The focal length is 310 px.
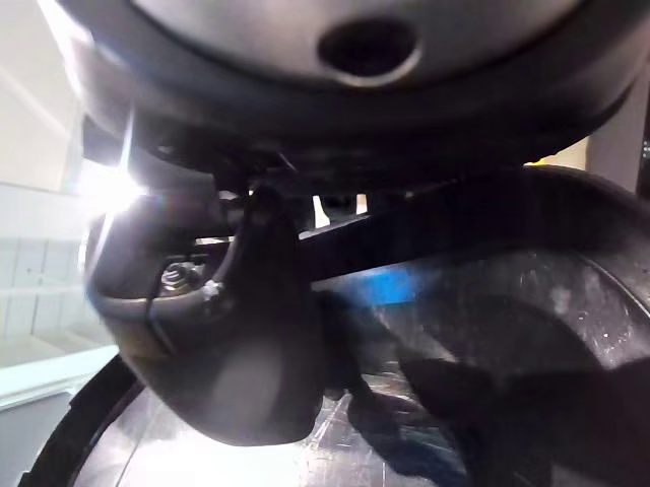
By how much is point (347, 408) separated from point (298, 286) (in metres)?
0.06

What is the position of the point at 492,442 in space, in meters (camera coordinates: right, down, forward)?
(0.049, 0.060, 0.094)

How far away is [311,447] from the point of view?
0.347 ft

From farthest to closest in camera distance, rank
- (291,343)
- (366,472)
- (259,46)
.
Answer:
1. (366,472)
2. (291,343)
3. (259,46)

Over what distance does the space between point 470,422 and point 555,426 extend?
23 mm

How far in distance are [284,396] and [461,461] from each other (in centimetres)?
6.4

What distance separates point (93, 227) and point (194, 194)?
2.6cm

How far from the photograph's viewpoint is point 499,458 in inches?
3.66

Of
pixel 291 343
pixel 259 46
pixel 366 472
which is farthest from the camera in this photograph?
pixel 366 472

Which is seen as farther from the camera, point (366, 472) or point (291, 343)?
point (366, 472)

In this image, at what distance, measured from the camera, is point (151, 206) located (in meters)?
0.07

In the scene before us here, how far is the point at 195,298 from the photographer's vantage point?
5.6 centimetres

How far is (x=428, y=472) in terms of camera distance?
9.9 centimetres

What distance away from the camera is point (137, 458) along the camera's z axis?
12.7cm

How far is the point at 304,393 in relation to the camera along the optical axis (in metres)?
0.08

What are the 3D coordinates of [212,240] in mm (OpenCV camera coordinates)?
(-26, -2, 66)

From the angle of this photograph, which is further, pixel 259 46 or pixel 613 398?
pixel 613 398

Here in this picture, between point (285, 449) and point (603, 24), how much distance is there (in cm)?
13.5

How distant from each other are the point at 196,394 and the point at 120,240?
3.6 centimetres

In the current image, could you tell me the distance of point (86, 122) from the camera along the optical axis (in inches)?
2.42

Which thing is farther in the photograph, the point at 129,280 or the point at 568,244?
the point at 568,244

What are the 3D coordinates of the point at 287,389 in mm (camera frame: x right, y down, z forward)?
(-11, 34, 75)

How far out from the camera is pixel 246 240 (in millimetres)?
62
